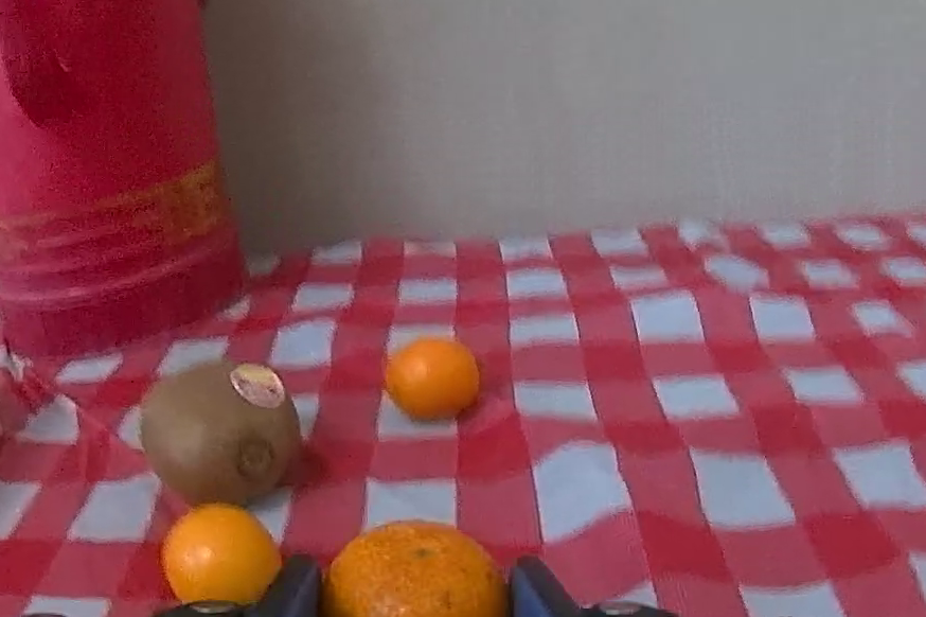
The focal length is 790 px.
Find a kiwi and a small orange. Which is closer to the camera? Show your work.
Kiwi: pixel (221, 429), depth ≈ 25.4 cm
Small orange: pixel (215, 554), depth ≈ 20.9 cm
Comparison: 20.9 < 25.4
Closer to the camera: small orange
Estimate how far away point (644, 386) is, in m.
0.316
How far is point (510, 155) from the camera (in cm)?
49.6
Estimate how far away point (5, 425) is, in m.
0.337
